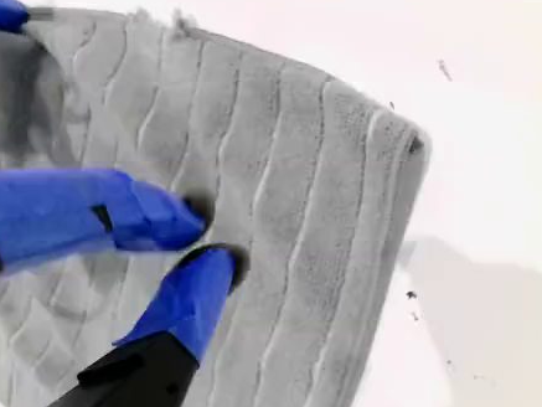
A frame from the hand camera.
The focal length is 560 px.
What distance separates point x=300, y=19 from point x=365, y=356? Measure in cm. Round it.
14
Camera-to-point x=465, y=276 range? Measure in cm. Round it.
21
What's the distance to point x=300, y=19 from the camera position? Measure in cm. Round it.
23
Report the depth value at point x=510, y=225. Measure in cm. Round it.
20
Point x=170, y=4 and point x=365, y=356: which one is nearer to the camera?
point x=365, y=356
